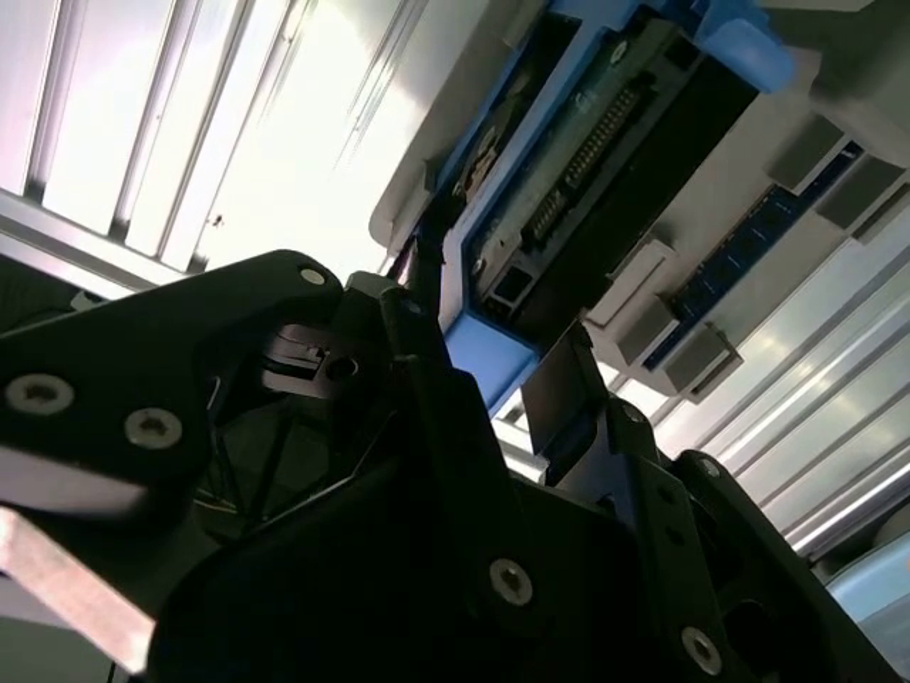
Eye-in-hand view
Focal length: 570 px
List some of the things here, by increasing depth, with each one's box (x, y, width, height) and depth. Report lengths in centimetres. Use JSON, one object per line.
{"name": "light blue plastic object", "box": [552, 0, 243, 92], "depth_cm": 9.1}
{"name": "light blue plastic object", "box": [446, 312, 93, 102], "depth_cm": 13.3}
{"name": "light blue plastic object", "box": [828, 534, 82, 88], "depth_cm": 37.9}

